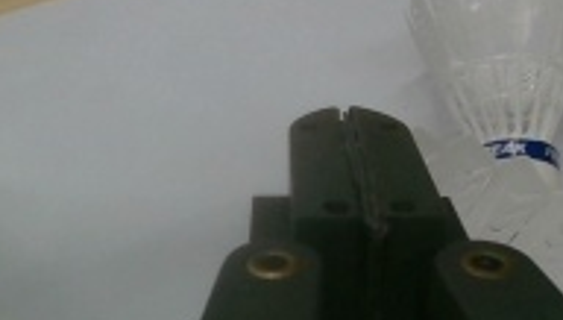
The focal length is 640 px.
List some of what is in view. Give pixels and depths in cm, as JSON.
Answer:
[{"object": "white shuttlecock", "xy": [555, 242], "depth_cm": 17.9}]

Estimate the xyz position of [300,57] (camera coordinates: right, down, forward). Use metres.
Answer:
(0.008, -0.042, 0.259)

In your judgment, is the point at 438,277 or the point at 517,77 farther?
the point at 517,77

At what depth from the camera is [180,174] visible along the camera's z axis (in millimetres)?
225

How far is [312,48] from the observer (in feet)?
0.858

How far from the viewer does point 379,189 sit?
0.291ft

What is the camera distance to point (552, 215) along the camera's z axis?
18.1 centimetres

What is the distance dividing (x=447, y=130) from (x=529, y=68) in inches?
1.70

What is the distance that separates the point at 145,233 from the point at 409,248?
142mm

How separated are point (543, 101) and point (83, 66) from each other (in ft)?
0.609

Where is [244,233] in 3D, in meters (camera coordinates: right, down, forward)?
(-0.012, 0.023, 0.205)

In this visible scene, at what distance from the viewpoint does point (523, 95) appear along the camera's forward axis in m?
0.185

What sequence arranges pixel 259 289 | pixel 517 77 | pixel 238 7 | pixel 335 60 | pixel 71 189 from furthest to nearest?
1. pixel 238 7
2. pixel 335 60
3. pixel 71 189
4. pixel 517 77
5. pixel 259 289

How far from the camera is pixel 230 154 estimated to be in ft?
0.748

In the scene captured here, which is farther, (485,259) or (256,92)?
(256,92)

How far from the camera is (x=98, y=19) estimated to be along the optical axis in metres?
0.294

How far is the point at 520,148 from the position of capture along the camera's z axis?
180 millimetres

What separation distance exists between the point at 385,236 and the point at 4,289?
159 mm
